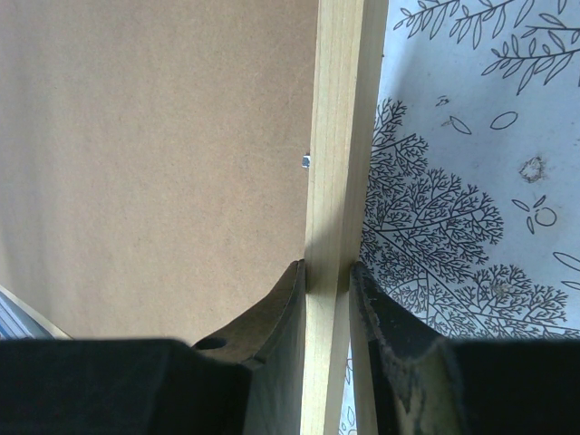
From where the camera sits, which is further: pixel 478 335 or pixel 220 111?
pixel 220 111

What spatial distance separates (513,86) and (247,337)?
0.093 m

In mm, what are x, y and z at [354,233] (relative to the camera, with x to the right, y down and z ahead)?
(23, 6, 137)

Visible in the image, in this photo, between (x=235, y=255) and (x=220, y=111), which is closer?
(x=220, y=111)

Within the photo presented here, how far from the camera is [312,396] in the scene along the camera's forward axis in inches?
6.08

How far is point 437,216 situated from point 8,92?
317 millimetres

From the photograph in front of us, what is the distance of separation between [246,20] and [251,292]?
11.3 centimetres

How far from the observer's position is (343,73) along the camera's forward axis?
4.71 inches

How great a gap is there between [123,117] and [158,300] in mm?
107

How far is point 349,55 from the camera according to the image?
117 mm

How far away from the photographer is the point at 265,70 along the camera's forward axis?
143 millimetres

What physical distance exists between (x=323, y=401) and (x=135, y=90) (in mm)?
166

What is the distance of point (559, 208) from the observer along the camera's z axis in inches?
3.96

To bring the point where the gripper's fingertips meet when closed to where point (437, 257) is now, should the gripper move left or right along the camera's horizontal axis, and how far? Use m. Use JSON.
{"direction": "right", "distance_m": 0.035}

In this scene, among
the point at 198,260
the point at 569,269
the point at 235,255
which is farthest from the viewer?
the point at 198,260

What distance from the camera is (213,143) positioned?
172 millimetres

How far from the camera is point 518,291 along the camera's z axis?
0.113m

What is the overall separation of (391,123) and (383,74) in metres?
0.015

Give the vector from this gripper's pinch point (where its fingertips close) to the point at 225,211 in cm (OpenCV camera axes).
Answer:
(-4.4, -2.3, 3.2)

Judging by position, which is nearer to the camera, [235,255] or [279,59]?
[279,59]

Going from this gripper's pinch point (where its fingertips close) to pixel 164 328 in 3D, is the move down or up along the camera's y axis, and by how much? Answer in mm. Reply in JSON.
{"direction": "down", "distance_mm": 49}

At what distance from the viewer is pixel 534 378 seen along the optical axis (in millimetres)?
29

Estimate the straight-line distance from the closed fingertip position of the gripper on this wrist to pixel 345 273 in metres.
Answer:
0.012

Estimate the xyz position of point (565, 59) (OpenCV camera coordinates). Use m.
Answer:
(0.069, -0.040, 0.091)

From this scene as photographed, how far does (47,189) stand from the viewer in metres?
0.303

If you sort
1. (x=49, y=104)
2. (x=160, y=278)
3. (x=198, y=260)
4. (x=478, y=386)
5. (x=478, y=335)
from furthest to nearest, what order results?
1. (x=49, y=104)
2. (x=160, y=278)
3. (x=198, y=260)
4. (x=478, y=335)
5. (x=478, y=386)

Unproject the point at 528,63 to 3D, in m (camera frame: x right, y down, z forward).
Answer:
(0.062, -0.040, 0.096)
